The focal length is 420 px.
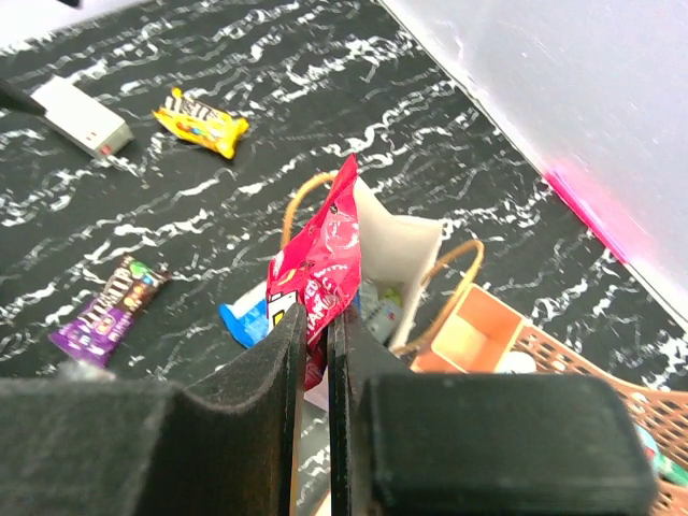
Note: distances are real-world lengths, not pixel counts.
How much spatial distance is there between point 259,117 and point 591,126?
1.422 feet

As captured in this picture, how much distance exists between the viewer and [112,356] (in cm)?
45.4

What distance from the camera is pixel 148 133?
563 millimetres

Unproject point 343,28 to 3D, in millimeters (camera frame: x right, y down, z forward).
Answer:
(-2, -371, 668)

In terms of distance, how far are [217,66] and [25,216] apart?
326 millimetres

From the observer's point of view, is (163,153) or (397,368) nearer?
(397,368)

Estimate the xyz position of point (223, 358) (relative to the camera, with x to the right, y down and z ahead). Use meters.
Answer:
(-0.134, 0.106, 0.464)

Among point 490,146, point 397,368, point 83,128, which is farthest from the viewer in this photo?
point 490,146

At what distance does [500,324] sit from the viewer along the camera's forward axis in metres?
0.455

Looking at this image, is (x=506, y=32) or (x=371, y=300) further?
(x=506, y=32)

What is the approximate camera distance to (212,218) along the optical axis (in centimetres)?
52.5

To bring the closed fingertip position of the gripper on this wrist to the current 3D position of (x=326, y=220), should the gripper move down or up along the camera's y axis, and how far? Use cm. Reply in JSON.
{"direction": "up", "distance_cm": 3.3}

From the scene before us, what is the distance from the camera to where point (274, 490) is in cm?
7.4

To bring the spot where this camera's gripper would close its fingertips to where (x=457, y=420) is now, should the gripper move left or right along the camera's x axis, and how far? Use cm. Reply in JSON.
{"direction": "right", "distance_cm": 1.7}

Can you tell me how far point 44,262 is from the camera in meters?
0.486

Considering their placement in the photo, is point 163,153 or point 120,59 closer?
point 163,153

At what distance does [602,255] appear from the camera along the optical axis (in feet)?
1.824

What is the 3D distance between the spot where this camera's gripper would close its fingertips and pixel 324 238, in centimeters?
2.7

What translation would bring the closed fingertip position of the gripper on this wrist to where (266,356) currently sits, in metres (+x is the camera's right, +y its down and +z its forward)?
(-0.009, 0.004, -0.058)

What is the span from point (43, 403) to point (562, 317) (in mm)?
569

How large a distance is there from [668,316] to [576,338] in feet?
0.435

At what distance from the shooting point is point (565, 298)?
0.528m

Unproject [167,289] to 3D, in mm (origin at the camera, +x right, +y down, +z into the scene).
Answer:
(-205, 32, 487)

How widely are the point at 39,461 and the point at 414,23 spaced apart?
0.771 meters

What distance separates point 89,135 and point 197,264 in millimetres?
211

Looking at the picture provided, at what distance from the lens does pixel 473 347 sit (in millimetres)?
490

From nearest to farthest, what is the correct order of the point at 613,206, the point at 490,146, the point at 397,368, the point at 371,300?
the point at 397,368
the point at 371,300
the point at 613,206
the point at 490,146
